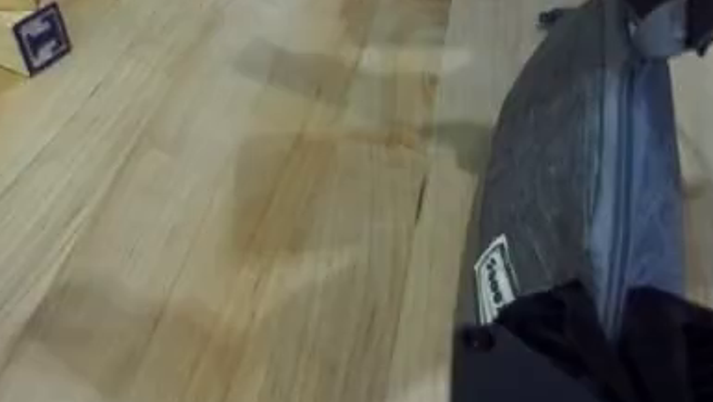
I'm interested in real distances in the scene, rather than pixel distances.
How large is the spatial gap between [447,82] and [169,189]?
0.538 ft

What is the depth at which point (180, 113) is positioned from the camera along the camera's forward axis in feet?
1.16

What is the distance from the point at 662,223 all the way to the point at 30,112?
29.3 centimetres

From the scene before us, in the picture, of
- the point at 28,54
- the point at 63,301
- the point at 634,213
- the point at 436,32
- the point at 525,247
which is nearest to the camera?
the point at 634,213

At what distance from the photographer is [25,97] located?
1.166 feet

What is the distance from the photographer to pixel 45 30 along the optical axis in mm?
364

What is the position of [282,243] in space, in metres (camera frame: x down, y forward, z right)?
(0.019, 0.297, -0.031)

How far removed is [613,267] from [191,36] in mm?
289

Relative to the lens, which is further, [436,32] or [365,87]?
[436,32]

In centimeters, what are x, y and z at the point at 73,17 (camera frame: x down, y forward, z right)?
(-10.1, 40.5, -15.5)

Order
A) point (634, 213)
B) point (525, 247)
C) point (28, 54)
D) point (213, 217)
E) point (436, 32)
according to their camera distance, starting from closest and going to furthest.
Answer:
point (634, 213), point (525, 247), point (213, 217), point (28, 54), point (436, 32)

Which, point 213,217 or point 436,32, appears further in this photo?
point 436,32

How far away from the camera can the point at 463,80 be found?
388 millimetres

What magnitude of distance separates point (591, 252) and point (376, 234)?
0.12 meters

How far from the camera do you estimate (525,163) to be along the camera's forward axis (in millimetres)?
244

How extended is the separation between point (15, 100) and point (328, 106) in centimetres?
15.0

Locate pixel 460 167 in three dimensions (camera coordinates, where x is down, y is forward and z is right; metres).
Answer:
(-0.017, 0.336, 0.052)

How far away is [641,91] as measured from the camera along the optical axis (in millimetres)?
220

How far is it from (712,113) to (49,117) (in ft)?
1.17

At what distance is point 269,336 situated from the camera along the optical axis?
26.4 centimetres

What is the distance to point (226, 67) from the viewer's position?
1.254 feet

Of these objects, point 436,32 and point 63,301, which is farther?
point 436,32

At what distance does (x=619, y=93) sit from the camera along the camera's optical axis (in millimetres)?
218
